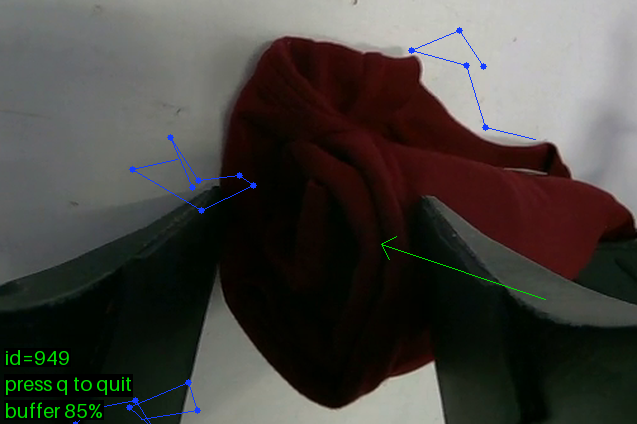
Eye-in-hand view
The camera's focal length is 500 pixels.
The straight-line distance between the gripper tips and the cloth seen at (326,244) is 2cm.
